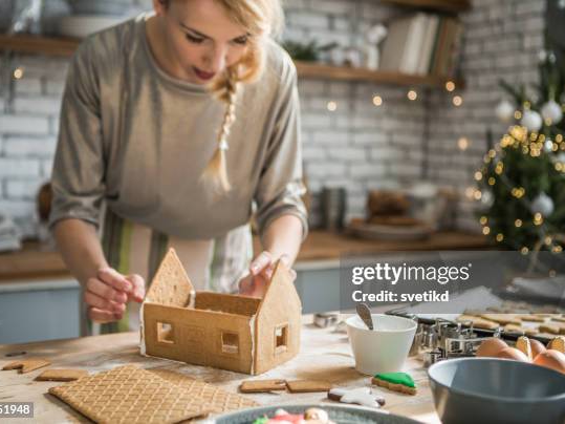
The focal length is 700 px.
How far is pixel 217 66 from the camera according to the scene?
154cm

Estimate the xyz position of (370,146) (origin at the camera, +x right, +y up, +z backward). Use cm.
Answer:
(50, 37, -398)

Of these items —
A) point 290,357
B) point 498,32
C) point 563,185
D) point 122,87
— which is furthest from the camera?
point 498,32

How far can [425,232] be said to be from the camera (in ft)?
11.1

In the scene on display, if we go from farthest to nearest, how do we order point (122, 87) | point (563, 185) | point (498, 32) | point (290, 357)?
1. point (498, 32)
2. point (563, 185)
3. point (122, 87)
4. point (290, 357)

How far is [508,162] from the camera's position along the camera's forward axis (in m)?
3.05

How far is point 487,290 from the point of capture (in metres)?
1.32

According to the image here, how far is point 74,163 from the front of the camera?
5.53 feet

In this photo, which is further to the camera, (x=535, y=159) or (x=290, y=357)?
(x=535, y=159)

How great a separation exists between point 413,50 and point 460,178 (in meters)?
0.76

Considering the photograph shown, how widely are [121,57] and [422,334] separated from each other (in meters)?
1.01

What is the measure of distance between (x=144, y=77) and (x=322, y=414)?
1142 mm

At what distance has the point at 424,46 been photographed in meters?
3.76

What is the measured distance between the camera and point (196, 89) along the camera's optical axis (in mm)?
1763

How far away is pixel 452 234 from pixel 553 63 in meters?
1.03

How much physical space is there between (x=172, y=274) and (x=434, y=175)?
2994mm

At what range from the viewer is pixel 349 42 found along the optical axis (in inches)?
150

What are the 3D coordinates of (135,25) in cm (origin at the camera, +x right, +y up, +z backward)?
(-38, 48, -179)

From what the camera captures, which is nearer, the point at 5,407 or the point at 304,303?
the point at 5,407

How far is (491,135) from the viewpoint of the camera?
357 centimetres

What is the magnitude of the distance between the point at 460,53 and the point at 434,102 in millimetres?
319

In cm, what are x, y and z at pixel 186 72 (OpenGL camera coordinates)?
(-24, 35, -176)
